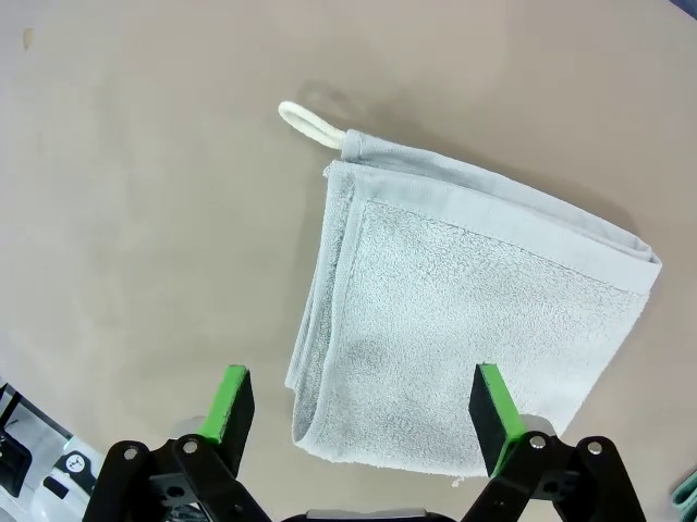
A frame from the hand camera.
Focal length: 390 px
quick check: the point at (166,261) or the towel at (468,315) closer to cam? towel at (468,315)
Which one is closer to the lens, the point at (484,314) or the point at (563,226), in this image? point at (563,226)
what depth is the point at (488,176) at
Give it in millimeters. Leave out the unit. 172
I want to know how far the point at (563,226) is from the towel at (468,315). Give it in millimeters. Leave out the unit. 65
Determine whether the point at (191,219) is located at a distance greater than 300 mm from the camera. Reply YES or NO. NO
